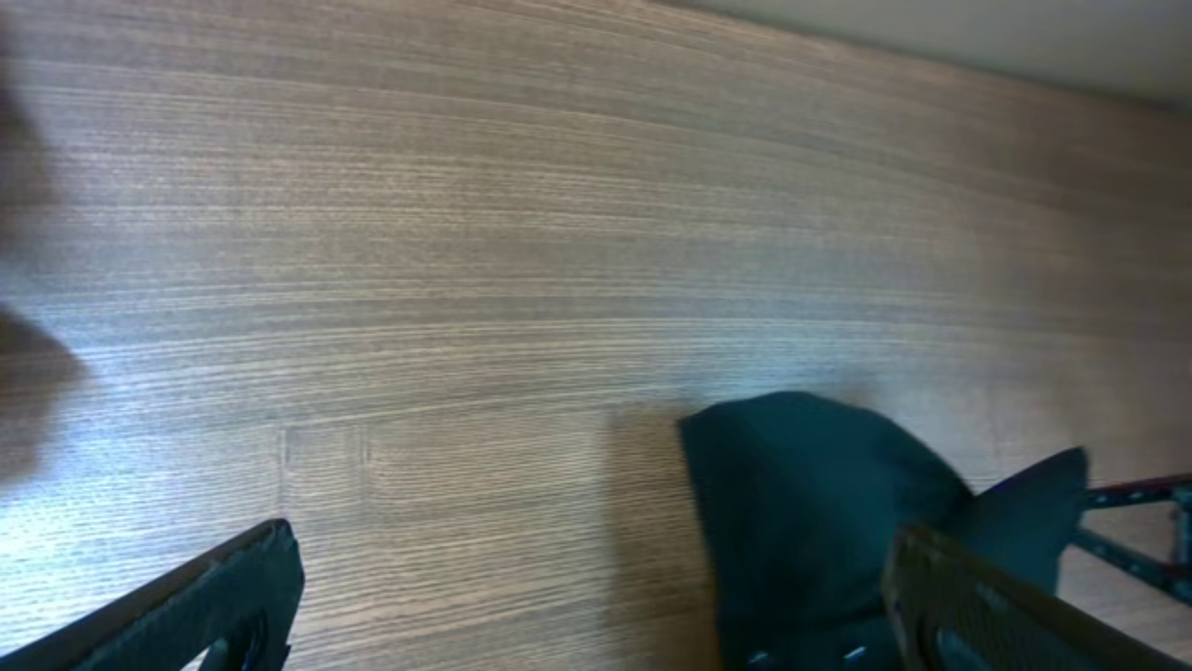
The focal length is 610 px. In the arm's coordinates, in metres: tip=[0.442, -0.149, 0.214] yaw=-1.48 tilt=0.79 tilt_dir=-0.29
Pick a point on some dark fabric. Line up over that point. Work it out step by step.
Dark fabric: pixel (816, 478)
Spot straight below the gripper: (436, 514)
Offset right in the image ≈ 0.186 m
Offset up in the image ≈ 0.019 m
Image right, in the arm's axes = (cos(yaw), sin(yaw)) = (cos(-1.48), sin(-1.48)) = (0.091, -0.996)
Image up, in the arm's axes = (-sin(yaw), cos(yaw)) = (0.996, 0.091)
Move = offset right · image right + offset up · image up = 0.186 · (0.091, -0.996) + 0.019 · (0.996, 0.091) = (0.036, -0.184) m
Goal = tip + move = (0.442, -0.149) + (0.036, -0.184) = (0.478, -0.333) m
Length of the move = √(0.036² + (-0.184)²) = 0.187 m
Lined up to begin with (within 0.02 m)? 0.187 ≥ 0.02, so no
